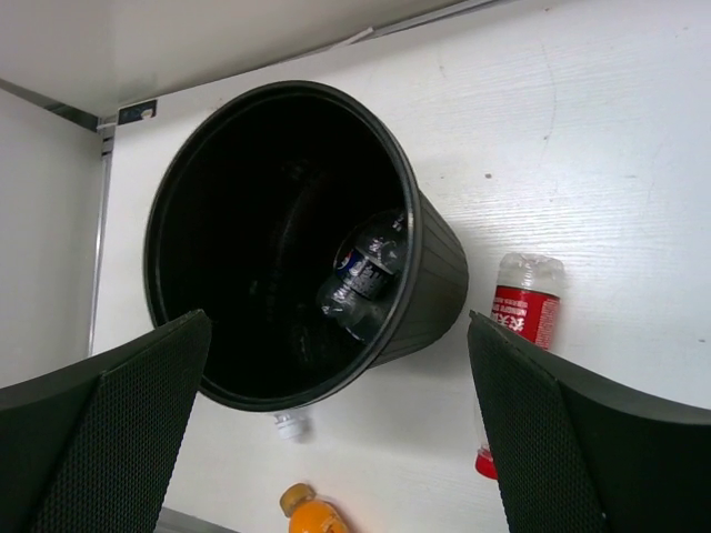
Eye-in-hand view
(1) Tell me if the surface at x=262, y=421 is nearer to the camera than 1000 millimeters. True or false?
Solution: True
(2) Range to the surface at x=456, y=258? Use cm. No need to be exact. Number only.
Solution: 43
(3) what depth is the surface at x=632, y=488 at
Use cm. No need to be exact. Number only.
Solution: 6
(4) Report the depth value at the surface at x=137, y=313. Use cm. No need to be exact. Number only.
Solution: 75
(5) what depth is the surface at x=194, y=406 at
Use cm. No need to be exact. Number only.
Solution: 67
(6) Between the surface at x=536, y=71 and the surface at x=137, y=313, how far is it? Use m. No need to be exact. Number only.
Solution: 0.71
